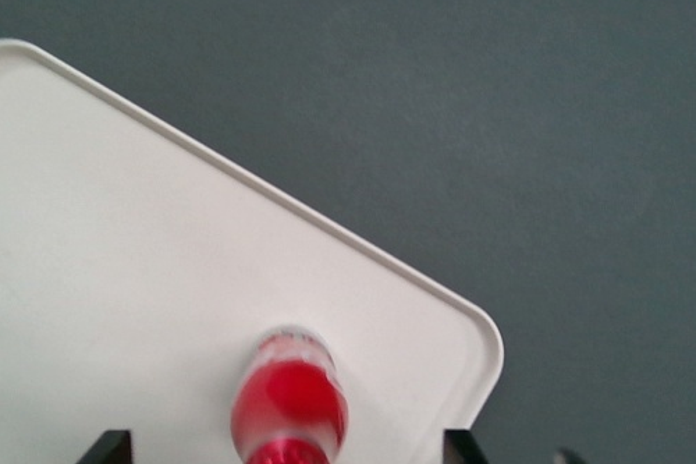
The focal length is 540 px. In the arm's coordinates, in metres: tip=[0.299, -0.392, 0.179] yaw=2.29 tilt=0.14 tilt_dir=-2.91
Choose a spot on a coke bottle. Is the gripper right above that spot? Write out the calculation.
Coke bottle: pixel (287, 453)
Going straight down, the gripper lands at: (282, 368)
Error right in the image ≈ 0.001 m
Error up in the image ≈ -0.020 m
Image right, in the arm's axes = (cos(yaw), sin(yaw)) = (cos(2.29), sin(2.29)) = (-0.659, 0.752)
Image up, in the arm's axes = (-sin(yaw), cos(yaw)) = (-0.752, -0.659)
Move = error right × image right + error up × image up = 0.001 × (-0.659, 0.752) + (-0.020) × (-0.752, -0.659) = (0.014, 0.014) m
New position = tip + move = (0.299, -0.392) + (0.014, 0.014) = (0.313, -0.378) m
Distance to move = √(0.014² + 0.014²) = 0.01980 m
Lined up (within 0.02 m)? 0.01980 < 0.02, so yes
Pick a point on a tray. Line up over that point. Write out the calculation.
Tray: pixel (73, 323)
Going straight down, the gripper lands at: (282, 368)
Error right in the image ≈ -0.128 m
Error up in the image ≈ 0.015 m
Image right, in the arm's axes = (cos(yaw), sin(yaw)) = (cos(2.29), sin(2.29)) = (-0.659, 0.752)
Image up, in the arm's axes = (-sin(yaw), cos(yaw)) = (-0.752, -0.659)
Move = error right × image right + error up × image up = -0.128 × (-0.659, 0.752) + 0.015 × (-0.752, -0.659) = (0.073, -0.106) m
New position = tip + move = (0.299, -0.392) + (0.073, -0.106) = (0.372, -0.498) m
Distance to move = √(0.073² + (-0.106)²) = 0.129 m
Lined up to begin with (within 0.02 m)? 0.129 ≥ 0.02, so no
